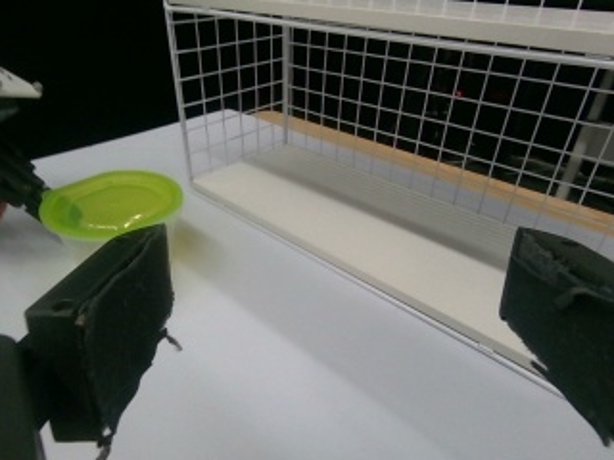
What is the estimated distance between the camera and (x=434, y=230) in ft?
1.272

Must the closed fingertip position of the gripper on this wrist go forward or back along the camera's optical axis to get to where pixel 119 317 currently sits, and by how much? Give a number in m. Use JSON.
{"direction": "back", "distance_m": 0.042}

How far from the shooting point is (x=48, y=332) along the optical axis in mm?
60

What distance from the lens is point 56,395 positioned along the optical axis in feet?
0.208

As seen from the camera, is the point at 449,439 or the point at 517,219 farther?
the point at 517,219

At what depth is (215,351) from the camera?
28.0 centimetres

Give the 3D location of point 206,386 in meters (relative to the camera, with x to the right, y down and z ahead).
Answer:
(-0.063, 0.097, 0.256)

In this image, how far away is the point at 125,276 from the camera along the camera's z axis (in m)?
0.072

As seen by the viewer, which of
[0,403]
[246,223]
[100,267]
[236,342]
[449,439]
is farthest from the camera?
[246,223]

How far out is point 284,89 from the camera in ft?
1.717

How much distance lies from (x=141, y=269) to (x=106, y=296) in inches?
0.48

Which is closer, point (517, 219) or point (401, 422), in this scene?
point (401, 422)

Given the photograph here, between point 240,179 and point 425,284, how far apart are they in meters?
0.240

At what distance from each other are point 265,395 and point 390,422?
75 millimetres

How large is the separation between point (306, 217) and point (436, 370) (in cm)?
18.7

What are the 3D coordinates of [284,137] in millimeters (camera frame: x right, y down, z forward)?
(-30, -124, 558)

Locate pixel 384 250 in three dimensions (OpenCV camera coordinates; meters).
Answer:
(0.066, 0.017, 0.361)

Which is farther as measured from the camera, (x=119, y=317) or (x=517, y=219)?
(x=517, y=219)

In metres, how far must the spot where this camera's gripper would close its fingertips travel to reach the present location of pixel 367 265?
0.236

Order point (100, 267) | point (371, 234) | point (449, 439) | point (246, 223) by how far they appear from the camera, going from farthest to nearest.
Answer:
1. point (246, 223)
2. point (371, 234)
3. point (449, 439)
4. point (100, 267)

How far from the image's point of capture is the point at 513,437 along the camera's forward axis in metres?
0.236

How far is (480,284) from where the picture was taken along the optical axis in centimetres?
32.7

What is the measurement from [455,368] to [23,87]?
39.2cm

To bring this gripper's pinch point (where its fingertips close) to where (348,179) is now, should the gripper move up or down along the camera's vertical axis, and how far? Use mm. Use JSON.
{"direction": "up", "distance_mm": 64}

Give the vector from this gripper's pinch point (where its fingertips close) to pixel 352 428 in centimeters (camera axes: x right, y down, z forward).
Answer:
(2.0, 10.7, 12.5)

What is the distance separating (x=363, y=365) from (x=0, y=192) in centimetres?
31.4

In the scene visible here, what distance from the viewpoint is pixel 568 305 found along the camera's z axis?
0.242 feet
